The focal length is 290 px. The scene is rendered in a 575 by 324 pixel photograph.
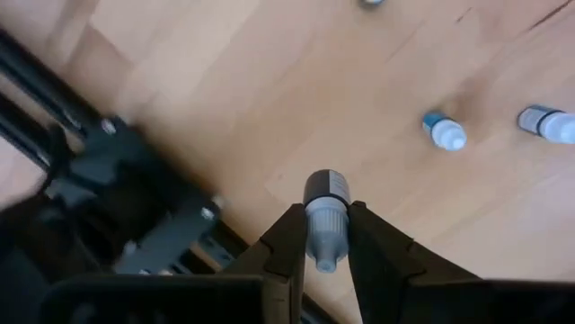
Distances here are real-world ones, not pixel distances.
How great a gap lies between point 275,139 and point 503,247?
21.5 cm

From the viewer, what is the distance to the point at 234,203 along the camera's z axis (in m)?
0.270

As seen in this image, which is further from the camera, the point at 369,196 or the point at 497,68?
the point at 369,196

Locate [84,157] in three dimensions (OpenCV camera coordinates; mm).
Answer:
(-175, -6, 245)

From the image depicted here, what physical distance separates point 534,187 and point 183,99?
11.27 inches

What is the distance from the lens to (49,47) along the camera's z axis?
239 mm

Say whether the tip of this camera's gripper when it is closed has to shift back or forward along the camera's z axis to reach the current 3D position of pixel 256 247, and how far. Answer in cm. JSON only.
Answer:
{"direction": "back", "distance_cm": 4.1}

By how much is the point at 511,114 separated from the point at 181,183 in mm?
259

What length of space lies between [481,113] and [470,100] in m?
0.013

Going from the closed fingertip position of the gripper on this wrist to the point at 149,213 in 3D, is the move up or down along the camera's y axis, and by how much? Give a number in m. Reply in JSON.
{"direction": "down", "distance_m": 0.021}

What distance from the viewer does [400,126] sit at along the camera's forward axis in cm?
22.1

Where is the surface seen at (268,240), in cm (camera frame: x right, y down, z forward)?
(-0.5, 1.9, 7.2)

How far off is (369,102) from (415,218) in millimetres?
108

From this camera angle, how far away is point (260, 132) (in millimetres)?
240

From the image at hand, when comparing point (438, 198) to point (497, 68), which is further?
point (438, 198)

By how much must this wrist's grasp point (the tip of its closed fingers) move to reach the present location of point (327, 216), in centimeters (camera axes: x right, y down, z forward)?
(0.2, -0.3, -1.7)

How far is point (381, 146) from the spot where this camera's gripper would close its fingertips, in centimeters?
13.9

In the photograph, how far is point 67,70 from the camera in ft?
0.800

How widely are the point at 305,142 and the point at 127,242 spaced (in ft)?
0.515

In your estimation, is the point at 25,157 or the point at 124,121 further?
the point at 25,157

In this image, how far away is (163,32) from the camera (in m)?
0.221

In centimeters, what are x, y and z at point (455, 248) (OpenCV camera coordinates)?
(14.5, 7.3, 25.3)

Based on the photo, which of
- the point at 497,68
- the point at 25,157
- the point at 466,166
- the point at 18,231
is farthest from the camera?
the point at 25,157

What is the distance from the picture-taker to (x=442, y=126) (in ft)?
0.621

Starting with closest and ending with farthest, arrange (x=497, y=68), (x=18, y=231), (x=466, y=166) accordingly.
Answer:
(x=18, y=231)
(x=497, y=68)
(x=466, y=166)

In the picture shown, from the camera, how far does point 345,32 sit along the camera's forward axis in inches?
7.98

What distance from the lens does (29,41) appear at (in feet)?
0.787
